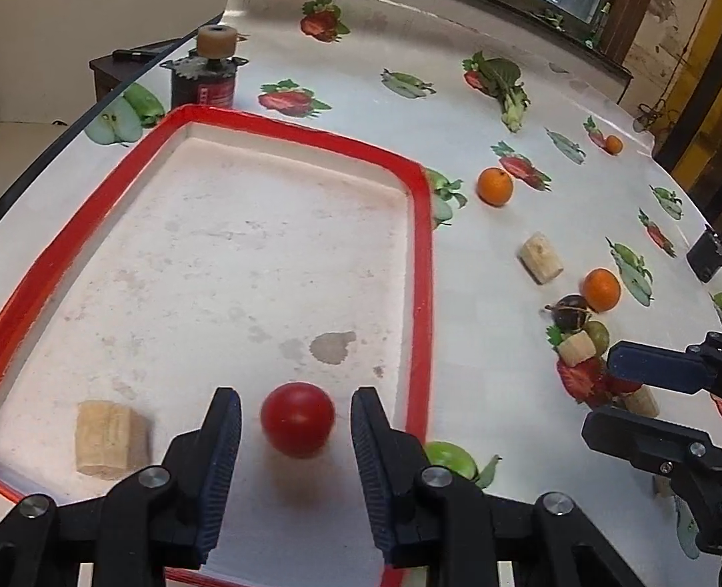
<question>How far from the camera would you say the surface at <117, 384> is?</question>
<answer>It's 17.0 centimeters away.</answer>
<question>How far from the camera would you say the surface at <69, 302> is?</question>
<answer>It's 18.5 centimeters away.</answer>
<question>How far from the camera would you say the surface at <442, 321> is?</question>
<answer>It's 26.1 centimeters away.</answer>
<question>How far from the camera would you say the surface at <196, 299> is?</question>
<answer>It's 21.4 centimeters away.</answer>
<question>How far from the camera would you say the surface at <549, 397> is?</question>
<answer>It's 24.9 centimeters away.</answer>
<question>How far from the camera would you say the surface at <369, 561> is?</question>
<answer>It's 15.8 centimeters away.</answer>
